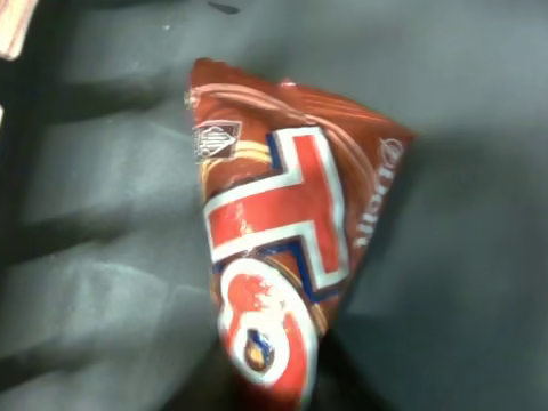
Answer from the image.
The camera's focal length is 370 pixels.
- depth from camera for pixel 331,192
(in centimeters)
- 7.7cm
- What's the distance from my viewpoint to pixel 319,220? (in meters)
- 0.074m
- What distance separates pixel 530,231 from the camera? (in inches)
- 3.7in
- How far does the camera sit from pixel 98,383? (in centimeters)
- 9.1cm
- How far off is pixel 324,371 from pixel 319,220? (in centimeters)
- 2.8cm
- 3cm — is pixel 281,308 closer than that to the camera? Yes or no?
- no
